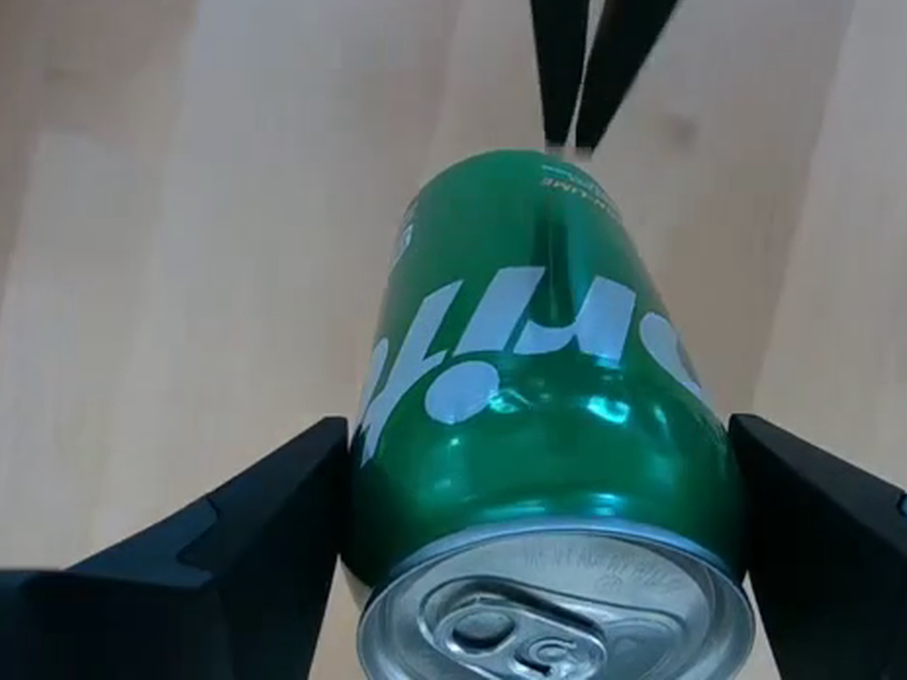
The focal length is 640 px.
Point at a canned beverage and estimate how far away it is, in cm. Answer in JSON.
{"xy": [543, 553], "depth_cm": 7.7}
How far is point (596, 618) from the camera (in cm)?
8.5
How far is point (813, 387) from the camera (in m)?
0.243
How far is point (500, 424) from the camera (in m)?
0.080
